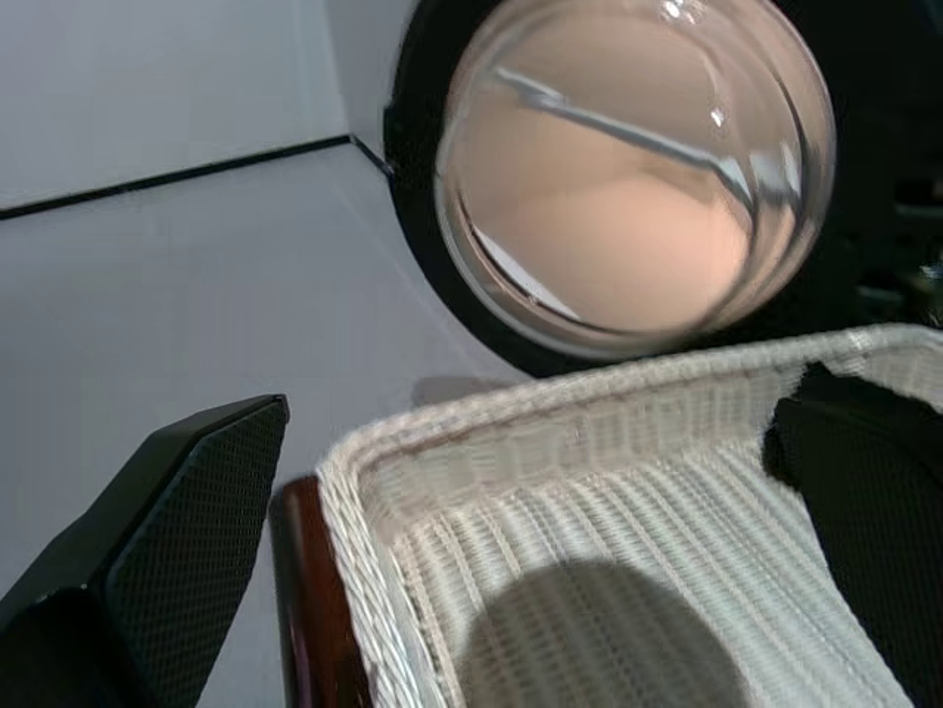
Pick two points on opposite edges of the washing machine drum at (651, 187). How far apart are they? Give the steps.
Actual size ≈ 33.9 cm
Endpoints: (392, 187), (831, 187)
Size in pixels = 831 − 392 = 439 px
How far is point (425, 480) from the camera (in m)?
0.28
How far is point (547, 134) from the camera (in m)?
0.41
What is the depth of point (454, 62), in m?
0.43
